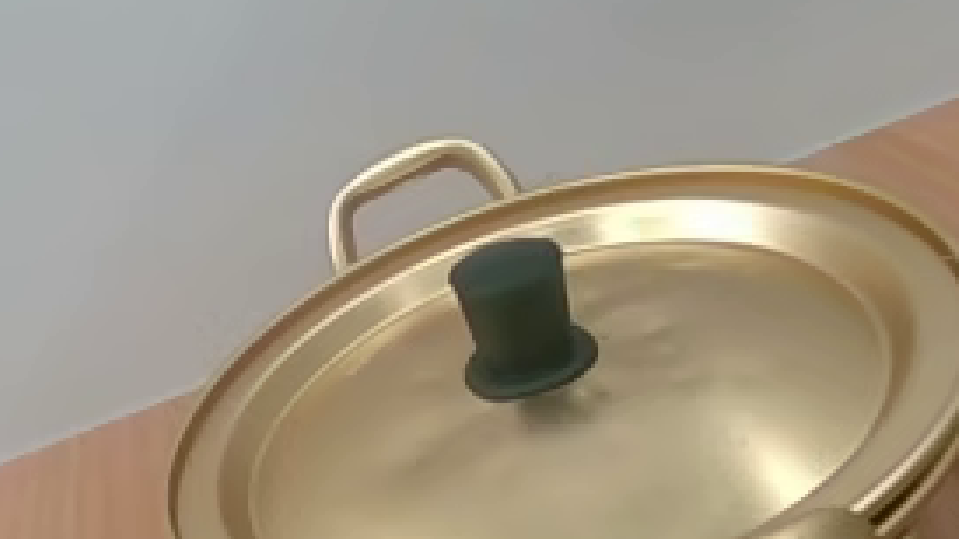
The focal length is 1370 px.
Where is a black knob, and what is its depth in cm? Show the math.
Pixel: (509, 285)
Edges: (511, 239), (537, 394)
Size in the image = √((537 − 511)² + (394 − 239)²) = 157 px
Physical size ≈ 3.1 cm
Distance = focal length × physical size / size in the image = 1370 × 3.1 / 157 = 27.1 cm
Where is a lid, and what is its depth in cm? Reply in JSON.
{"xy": [470, 442], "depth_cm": 27.0}
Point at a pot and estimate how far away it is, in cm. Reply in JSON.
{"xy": [572, 481], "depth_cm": 25.1}
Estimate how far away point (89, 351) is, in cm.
49.1
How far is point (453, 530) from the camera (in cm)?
25.5
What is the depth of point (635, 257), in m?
0.317
